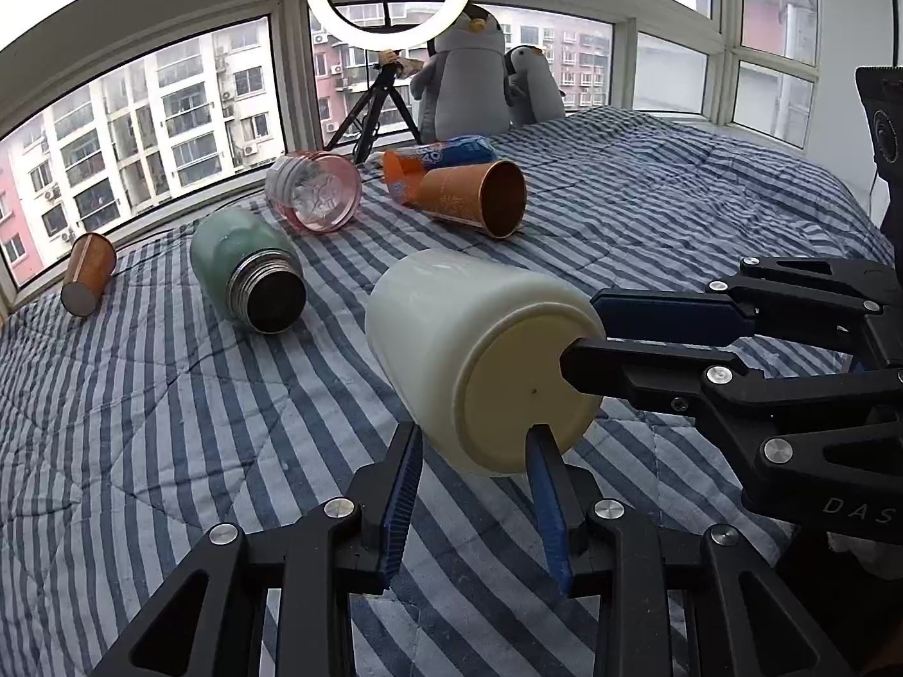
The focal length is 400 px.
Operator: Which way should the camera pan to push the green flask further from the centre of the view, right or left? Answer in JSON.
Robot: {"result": "right"}
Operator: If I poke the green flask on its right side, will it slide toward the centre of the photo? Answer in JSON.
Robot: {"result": "no"}
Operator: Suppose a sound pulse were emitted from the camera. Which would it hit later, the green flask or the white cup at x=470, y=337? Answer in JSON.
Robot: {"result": "the green flask"}
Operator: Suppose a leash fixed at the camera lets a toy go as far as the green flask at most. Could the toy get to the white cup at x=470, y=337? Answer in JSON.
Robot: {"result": "yes"}
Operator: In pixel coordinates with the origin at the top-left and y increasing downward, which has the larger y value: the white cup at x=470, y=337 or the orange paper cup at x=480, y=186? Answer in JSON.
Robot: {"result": "the white cup"}
